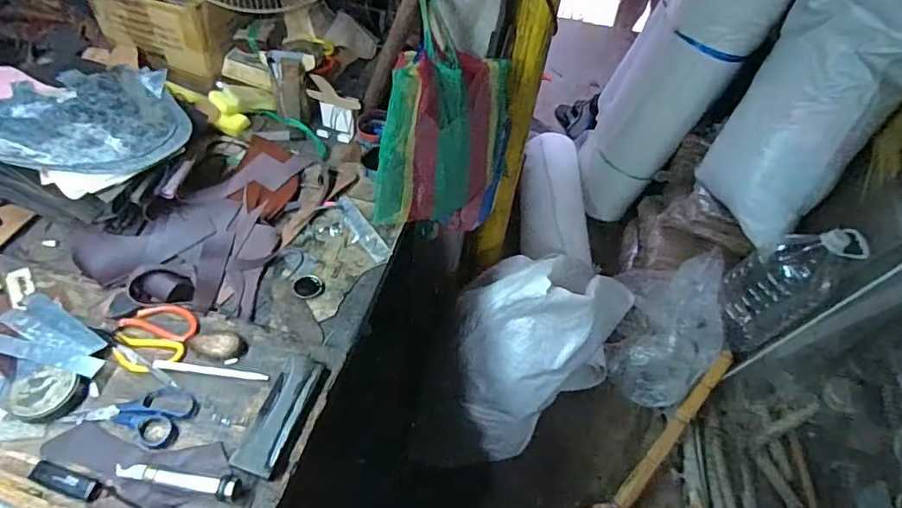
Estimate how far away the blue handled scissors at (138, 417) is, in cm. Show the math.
Edge pixels: (60, 422), (179, 389)
Actual size parallel to the image plane ≈ 15.2 cm
Size in pixels = √((179 - 60)² + (422 - 389)²) = 123 px
Focal length ≈ 520 px
Depth = focal length · actual size / size in pixels = 520 · 15.2 / 123 = 64.3 cm
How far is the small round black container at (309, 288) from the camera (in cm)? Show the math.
Edge pixels: (292, 287), (325, 287)
Actual size parallel to the image plane ≈ 5.0 cm
Size in pixels = 325 - 292 = 33 px
Depth = focal length · actual size / size in pixels = 520 · 5.0 / 33 = 78.8 cm
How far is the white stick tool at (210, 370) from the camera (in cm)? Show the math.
Edge pixels: (152, 363), (269, 378)
Actual size parallel to the image plane ≈ 15.2 cm
Size in pixels = √((269 - 152)² + (378 - 363)²) = 118 px
Depth = focal length · actual size / size in pixels = 520 · 15.2 / 118 = 67.0 cm
